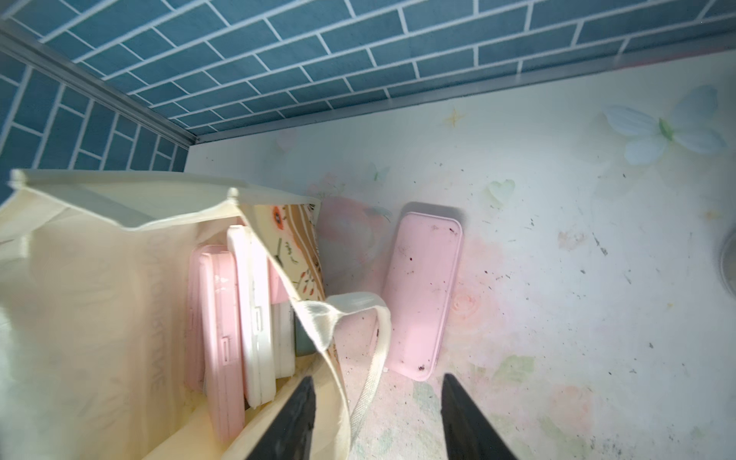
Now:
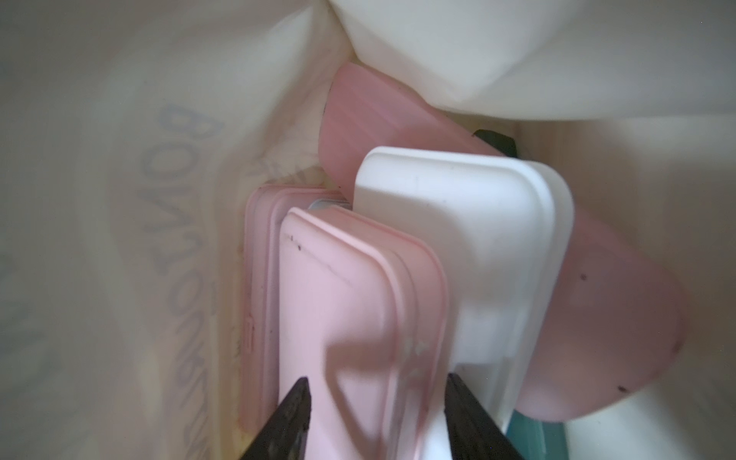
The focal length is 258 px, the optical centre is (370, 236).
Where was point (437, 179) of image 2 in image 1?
[268, 295]
